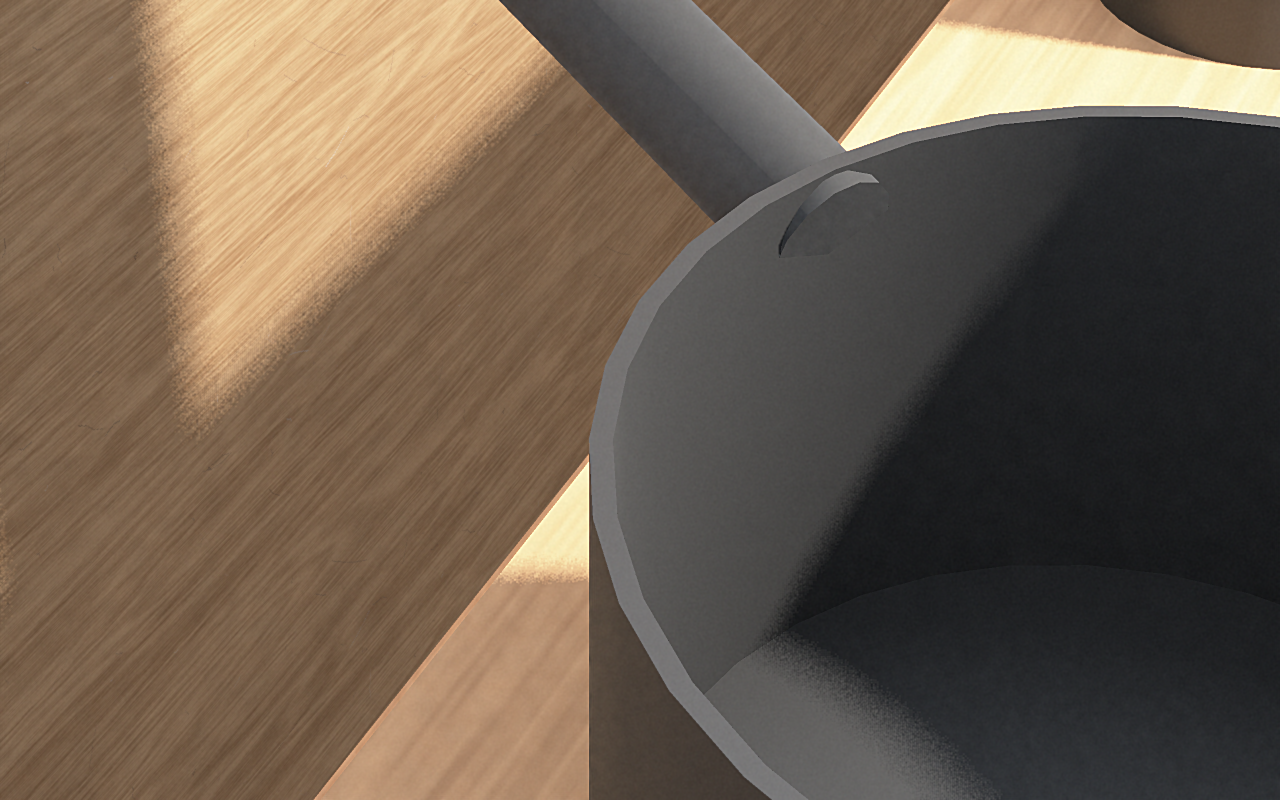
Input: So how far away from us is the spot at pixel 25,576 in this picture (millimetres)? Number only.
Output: 788
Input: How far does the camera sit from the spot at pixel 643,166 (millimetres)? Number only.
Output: 1181
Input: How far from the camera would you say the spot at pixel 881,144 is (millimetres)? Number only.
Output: 363
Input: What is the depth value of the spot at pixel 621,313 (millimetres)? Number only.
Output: 1218
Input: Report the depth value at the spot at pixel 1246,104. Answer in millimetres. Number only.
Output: 552
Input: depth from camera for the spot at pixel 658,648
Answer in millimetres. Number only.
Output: 281
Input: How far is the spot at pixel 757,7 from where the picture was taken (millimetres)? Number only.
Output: 1258
